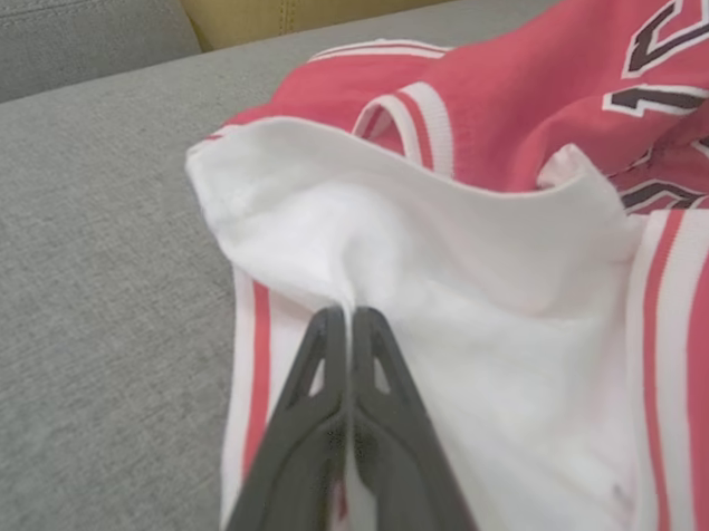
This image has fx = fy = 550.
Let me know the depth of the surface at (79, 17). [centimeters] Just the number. 34.7
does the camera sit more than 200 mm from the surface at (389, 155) no
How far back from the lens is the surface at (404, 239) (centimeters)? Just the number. 11.9
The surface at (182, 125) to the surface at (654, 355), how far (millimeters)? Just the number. 166
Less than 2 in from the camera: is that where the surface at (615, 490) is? no
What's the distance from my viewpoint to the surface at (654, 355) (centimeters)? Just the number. 12.6
